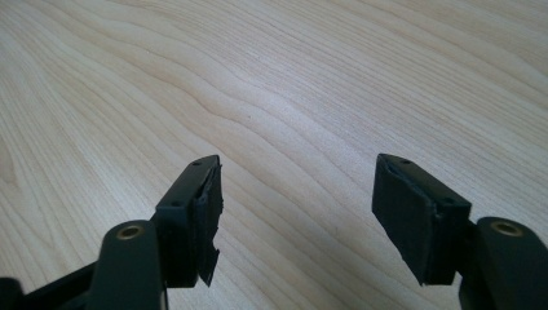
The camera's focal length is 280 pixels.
- Give me the depth of the spot at x=442, y=191.
A) 1.4 centimetres B) 2.4 centimetres C) 4.1 centimetres D) 7.1 centimetres
- D) 7.1 centimetres
- Depth to the spot at x=451, y=246, please.
A) 6.8 centimetres B) 3.6 centimetres
- A) 6.8 centimetres
- Can you tell how far the spot at x=63, y=163 is from the camera?
A) 41.6 centimetres B) 16.2 centimetres C) 26.0 centimetres D) 10.2 centimetres
- B) 16.2 centimetres
- Estimate, in the real 3D scene, the distance from the spot at x=451, y=246 to the spot at x=539, y=145.
A) 1.9 centimetres B) 5.9 centimetres C) 10.6 centimetres D) 3.3 centimetres
- C) 10.6 centimetres
- Let me know the depth of the spot at x=410, y=106.
A) 14.7 centimetres B) 2.5 centimetres C) 8.1 centimetres D) 4.5 centimetres
- A) 14.7 centimetres
- How far is the spot at x=442, y=191 from the spot at x=63, y=163?
A) 13.2 centimetres B) 27.1 centimetres C) 18.9 centimetres D) 9.2 centimetres
- C) 18.9 centimetres
- I'd like the distance from the camera to the spot at x=539, y=145.
A) 13.1 centimetres B) 8.4 centimetres
- A) 13.1 centimetres
